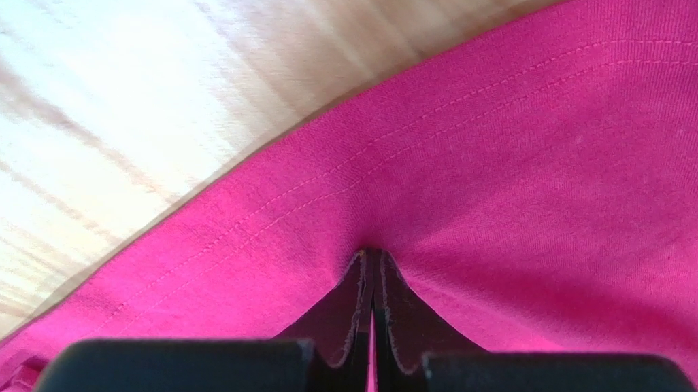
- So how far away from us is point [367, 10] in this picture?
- 110 mm
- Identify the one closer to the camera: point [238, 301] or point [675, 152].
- Point [675, 152]
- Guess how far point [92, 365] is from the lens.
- 33 mm
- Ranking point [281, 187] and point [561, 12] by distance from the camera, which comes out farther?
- Point [281, 187]
